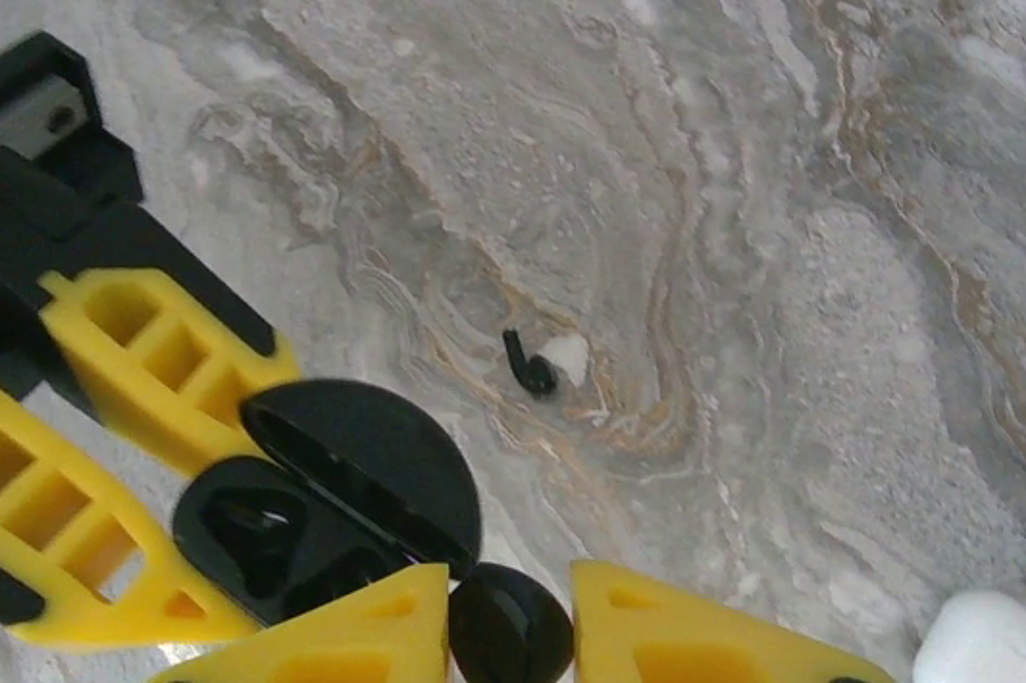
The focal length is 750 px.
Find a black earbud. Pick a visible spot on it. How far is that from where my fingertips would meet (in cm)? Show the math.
Where the fingertips would meet: at (513, 602), depth ≈ 9.3 cm
Black earbud: at (534, 374), depth ≈ 29.1 cm
Forward = object depth - fingertip depth = 29.1 - 9.3 = 19.8 cm
Right of the fingertips ≈ 1.0 cm
Down from the fingertips ≈ -1.4 cm
Distance = √(forward² + right² + down²) = √(19.8² + 1.0² + (-1.4)²) = 19.9 cm
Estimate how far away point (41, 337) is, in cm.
13.3
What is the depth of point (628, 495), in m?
0.276
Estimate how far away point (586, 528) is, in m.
0.274
